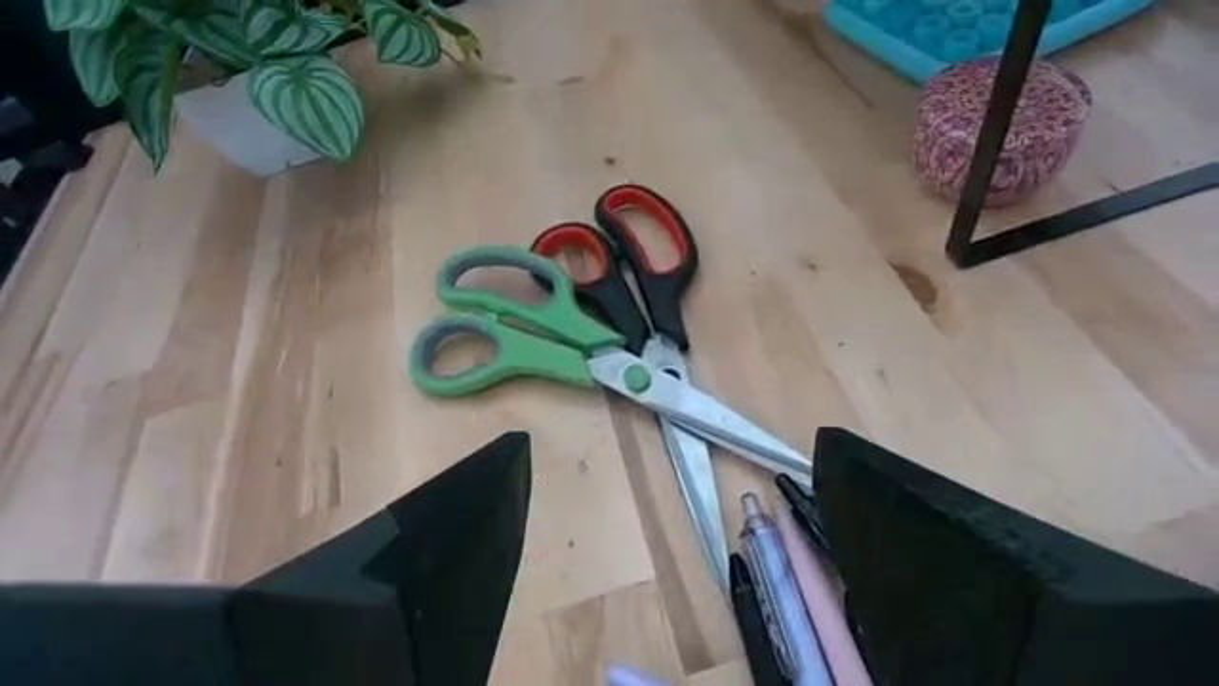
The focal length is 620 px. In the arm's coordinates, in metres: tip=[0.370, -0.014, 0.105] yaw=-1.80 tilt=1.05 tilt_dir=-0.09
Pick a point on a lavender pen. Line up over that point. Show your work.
Lavender pen: pixel (789, 625)
Going straight down, the gripper lands at: (728, 623)
Error right in the image ≈ 0.018 m
Error up in the image ≈ -0.004 m
Image right, in the arm's axes = (cos(yaw), sin(yaw)) = (cos(-1.80), sin(-1.80)) = (-0.227, -0.974)
Image up, in the arm's axes = (-sin(yaw), cos(yaw)) = (0.974, -0.227)
Move = error right · image right + error up · image up = 0.018 · (-0.227, -0.974) + (-0.004) · (0.974, -0.227) = (-0.008, -0.017) m
New position = tip + move = (0.370, -0.014) + (-0.008, -0.017) = (0.362, -0.031) m
Distance to move = √((-0.008)² + (-0.017)²) = 0.019 m
Lined up before moving (within 0.02 m)? 0.019 < 0.02, so yes
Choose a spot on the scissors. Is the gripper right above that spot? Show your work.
Scissors: pixel (654, 332)
Going straight down, the gripper lands at: (728, 623)
Error right in the image ≈ -0.017 m
Error up in the image ≈ 0.115 m
Image right, in the arm's axes = (cos(yaw), sin(yaw)) = (cos(-1.80), sin(-1.80)) = (-0.227, -0.974)
Image up, in the arm's axes = (-sin(yaw), cos(yaw)) = (0.974, -0.227)
Move = error right · image right + error up · image up = -0.017 · (-0.227, -0.974) + 0.115 · (0.974, -0.227) = (0.116, -0.010) m
New position = tip + move = (0.370, -0.014) + (0.116, -0.010) = (0.486, -0.024) m
Distance to move = √(0.116² + (-0.010)²) = 0.116 m
Lined up (within 0.02 m)? 0.116 ≥ 0.02, so no
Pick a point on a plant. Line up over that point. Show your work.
Plant: pixel (269, 39)
Going straight down, the gripper lands at: (728, 623)
Error right in the image ≈ -0.198 m
Error up in the image ≈ 0.275 m
Image right, in the arm's axes = (cos(yaw), sin(yaw)) = (cos(-1.80), sin(-1.80)) = (-0.227, -0.974)
Image up, in the arm's axes = (-sin(yaw), cos(yaw)) = (0.974, -0.227)
Move = error right · image right + error up · image up = -0.198 · (-0.227, -0.974) + 0.275 · (0.974, -0.227) = (0.313, 0.130) m
New position = tip + move = (0.370, -0.014) + (0.313, 0.130) = (0.683, 0.116) m
Distance to move = √(0.313² + 0.130²) = 0.339 m
Lined up before moving (within 0.02 m)? 0.339 ≥ 0.02, so no
